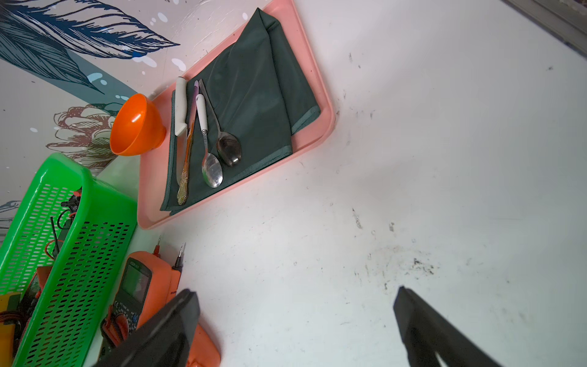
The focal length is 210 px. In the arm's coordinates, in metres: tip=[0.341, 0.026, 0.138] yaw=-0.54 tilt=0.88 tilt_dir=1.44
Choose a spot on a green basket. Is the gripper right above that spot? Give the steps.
Green basket: pixel (70, 309)
Going straight down, the gripper lands at: (352, 275)
Gap right in the picture ≈ -0.423 m
Gap up in the picture ≈ -0.058 m
Picture right, in the arm's axes = (cos(yaw), sin(yaw)) = (cos(-0.54), sin(-0.54)) = (0.858, -0.514)
Picture up, in the arm's axes = (-sin(yaw), cos(yaw)) = (0.514, 0.858)
Move = gap right · picture right + gap up · picture up = -0.423 · (0.858, -0.514) + (-0.058) · (0.514, 0.858) = (-0.393, 0.168) m
Goal = tip + move = (0.341, 0.026) + (-0.393, 0.168) = (-0.052, 0.194) m
Length of the move = √((-0.393)² + 0.168²) = 0.427 m
Lined up (within 0.02 m)? 0.427 ≥ 0.02, so no
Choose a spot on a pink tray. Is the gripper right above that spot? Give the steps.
Pink tray: pixel (308, 138)
Going straight down, the gripper lands at: (352, 275)
Gap right in the picture ≈ -0.041 m
Gap up in the picture ≈ 0.149 m
Picture right, in the arm's axes = (cos(yaw), sin(yaw)) = (cos(-0.54), sin(-0.54)) = (0.858, -0.514)
Picture up, in the arm's axes = (-sin(yaw), cos(yaw)) = (0.514, 0.858)
Move = gap right · picture right + gap up · picture up = -0.041 · (0.858, -0.514) + 0.149 · (0.514, 0.858) = (0.041, 0.149) m
Goal = tip + move = (0.341, 0.026) + (0.041, 0.149) = (0.382, 0.175) m
Length of the move = √(0.041² + 0.149²) = 0.155 m
Lined up (within 0.02 m)? 0.155 ≥ 0.02, so no
